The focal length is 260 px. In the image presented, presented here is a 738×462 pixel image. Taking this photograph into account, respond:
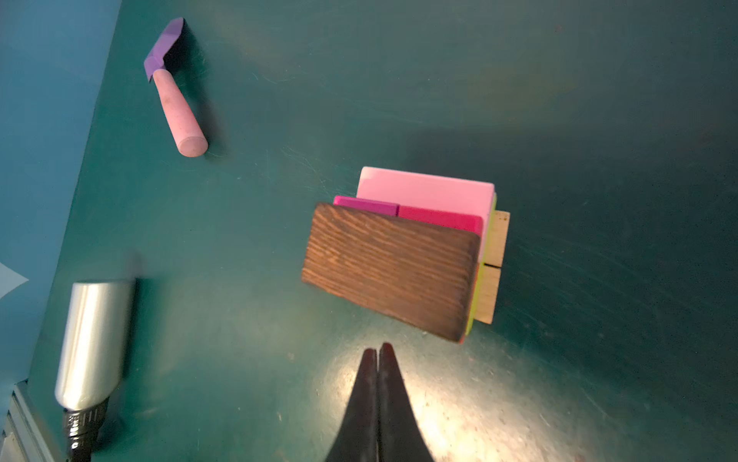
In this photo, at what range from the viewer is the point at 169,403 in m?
0.243

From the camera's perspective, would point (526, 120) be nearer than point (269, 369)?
Yes

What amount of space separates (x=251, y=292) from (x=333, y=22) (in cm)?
21.7

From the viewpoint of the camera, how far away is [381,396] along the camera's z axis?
0.235 ft

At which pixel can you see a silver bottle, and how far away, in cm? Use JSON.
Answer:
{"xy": [91, 340], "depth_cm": 25.2}

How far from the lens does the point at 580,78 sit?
13.0 cm

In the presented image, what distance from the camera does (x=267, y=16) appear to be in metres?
0.250

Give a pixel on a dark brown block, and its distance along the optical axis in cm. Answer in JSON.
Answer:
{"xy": [389, 272], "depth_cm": 8.5}

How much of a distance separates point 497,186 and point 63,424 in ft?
1.406

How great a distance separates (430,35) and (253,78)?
170 millimetres

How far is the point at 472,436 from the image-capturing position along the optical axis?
13.1 centimetres

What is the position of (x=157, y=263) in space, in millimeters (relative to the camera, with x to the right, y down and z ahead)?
(-233, 53, 282)

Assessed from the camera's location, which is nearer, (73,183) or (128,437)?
(128,437)

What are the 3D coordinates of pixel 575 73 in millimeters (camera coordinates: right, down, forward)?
(103, -65, 131)

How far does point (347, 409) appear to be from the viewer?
0.219ft

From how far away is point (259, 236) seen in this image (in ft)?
0.714

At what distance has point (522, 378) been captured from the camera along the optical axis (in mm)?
125

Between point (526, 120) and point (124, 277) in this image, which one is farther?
point (124, 277)

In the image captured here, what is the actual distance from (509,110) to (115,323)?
15.61 inches
